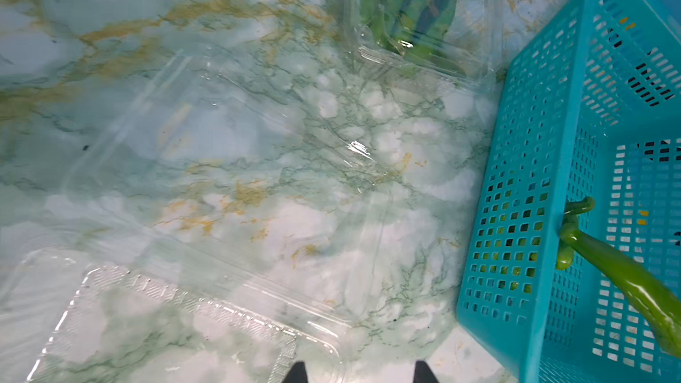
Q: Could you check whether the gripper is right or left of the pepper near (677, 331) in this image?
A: left
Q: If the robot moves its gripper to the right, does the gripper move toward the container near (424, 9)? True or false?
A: true
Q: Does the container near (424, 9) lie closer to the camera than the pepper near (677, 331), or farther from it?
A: farther
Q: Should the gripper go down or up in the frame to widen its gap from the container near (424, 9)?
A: down
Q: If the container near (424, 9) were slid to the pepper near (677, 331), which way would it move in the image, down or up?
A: down
